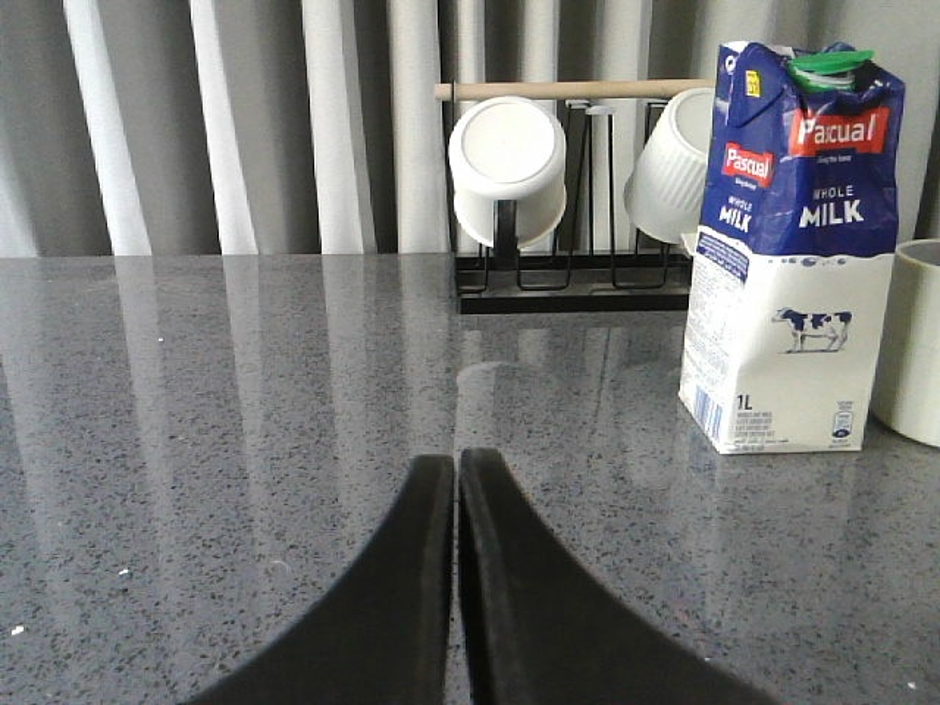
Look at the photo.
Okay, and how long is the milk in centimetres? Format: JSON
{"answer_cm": 19.2}
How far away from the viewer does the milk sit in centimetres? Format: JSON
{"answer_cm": 32.8}
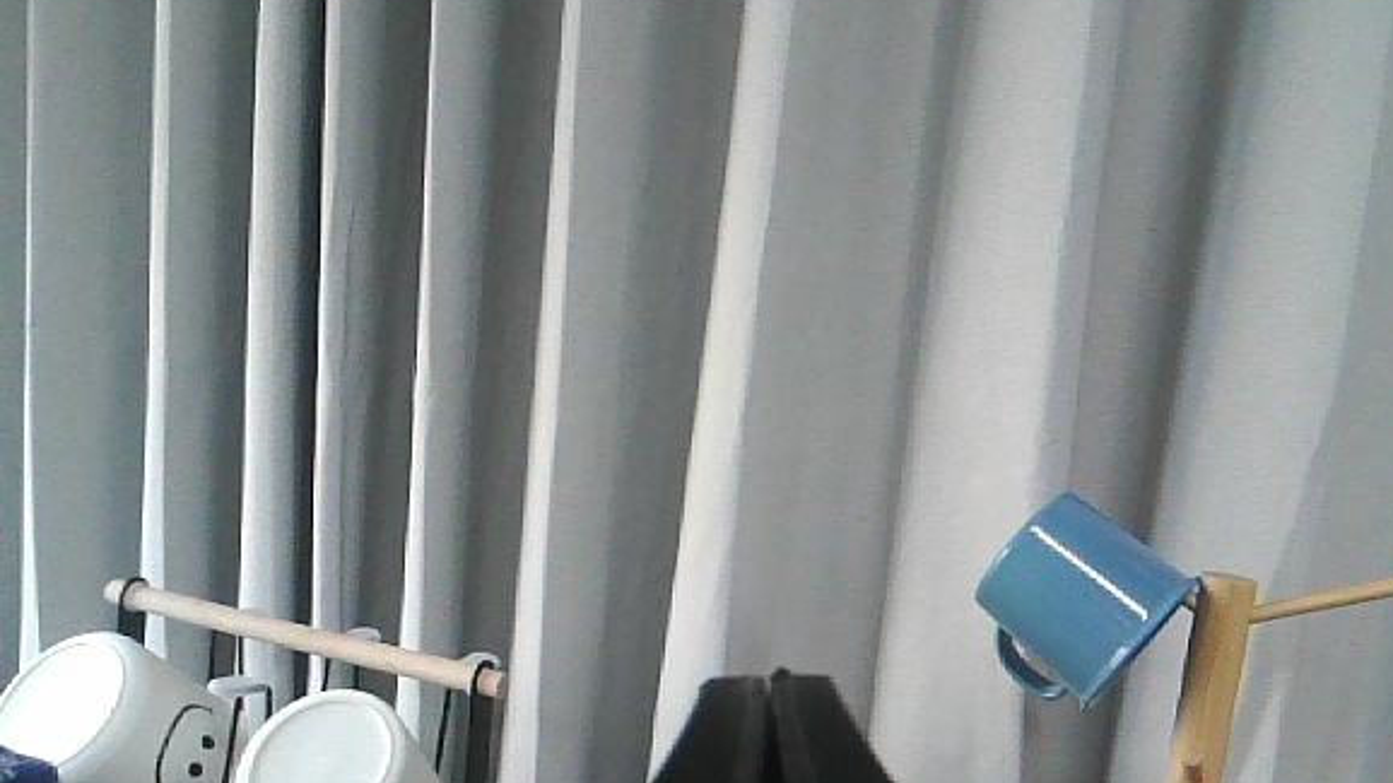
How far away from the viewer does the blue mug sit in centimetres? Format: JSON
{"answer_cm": 48.8}
